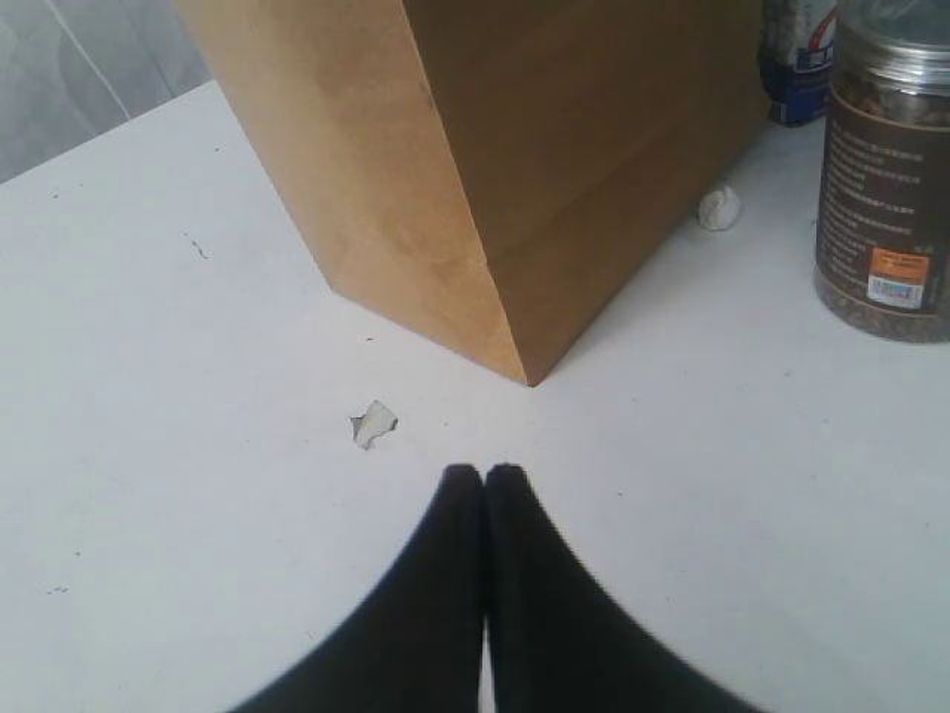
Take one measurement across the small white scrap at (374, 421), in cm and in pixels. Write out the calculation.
Physical size ≈ 2.1 cm
Endpoints: (351, 439), (389, 410)
Size in pixels = √((389 - 351)² + (439 - 410)²) = 48 px
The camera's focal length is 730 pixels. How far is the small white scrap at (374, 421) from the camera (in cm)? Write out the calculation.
Distance = focal length · physical size / size in pixels = 730 · 2.1 / 48 = 31.9 cm
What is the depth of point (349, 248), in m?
0.334
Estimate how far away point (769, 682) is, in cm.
21.0
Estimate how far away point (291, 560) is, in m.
0.281
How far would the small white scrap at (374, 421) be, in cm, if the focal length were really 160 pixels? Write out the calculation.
Distance = focal length · physical size / size in pixels = 160 · 2.1 / 48 = 7.0 cm
